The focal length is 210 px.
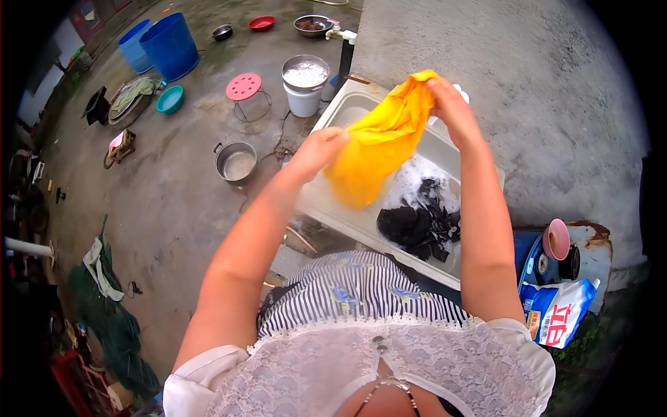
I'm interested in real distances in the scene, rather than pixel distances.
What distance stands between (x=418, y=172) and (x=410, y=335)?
800 millimetres

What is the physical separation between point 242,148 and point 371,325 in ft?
5.866

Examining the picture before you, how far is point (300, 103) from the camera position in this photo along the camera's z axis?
1651mm

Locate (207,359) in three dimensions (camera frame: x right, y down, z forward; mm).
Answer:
(-121, 151, 145)

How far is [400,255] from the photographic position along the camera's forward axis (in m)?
0.612

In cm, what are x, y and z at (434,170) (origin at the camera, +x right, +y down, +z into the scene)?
(48.7, -16.7, 90.0)

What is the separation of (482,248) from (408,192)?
60.3 centimetres

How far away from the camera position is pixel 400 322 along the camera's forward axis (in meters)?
0.213

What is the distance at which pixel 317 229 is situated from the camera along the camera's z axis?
5.070ft

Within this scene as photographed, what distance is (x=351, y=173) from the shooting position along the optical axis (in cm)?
47.7

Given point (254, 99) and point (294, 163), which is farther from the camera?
point (254, 99)

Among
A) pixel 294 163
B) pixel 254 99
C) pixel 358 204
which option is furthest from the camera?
pixel 254 99

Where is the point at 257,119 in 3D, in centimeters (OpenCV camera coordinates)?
(-68.5, -82.7, 182.6)

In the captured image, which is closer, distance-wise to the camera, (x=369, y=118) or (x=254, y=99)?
(x=369, y=118)

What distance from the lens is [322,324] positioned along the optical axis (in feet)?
0.724

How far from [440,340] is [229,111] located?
2.301 m

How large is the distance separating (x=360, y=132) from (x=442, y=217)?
2.017 feet

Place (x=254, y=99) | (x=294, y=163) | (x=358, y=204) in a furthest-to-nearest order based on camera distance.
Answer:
(x=254, y=99), (x=358, y=204), (x=294, y=163)

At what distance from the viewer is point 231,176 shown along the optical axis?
164.6cm

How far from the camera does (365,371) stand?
0.155 m

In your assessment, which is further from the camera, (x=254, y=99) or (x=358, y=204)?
(x=254, y=99)

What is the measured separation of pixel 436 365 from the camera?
0.154 metres

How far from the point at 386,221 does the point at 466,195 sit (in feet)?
1.617
